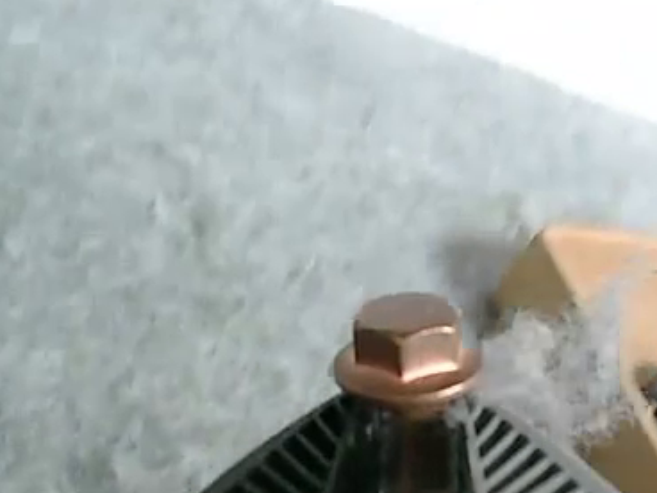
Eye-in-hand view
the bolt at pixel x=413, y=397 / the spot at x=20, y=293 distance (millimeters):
158
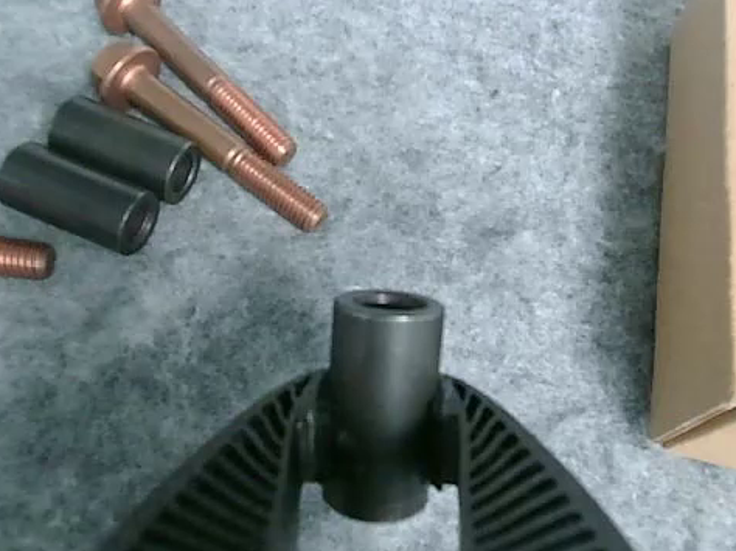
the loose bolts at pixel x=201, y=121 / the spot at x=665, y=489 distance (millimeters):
151
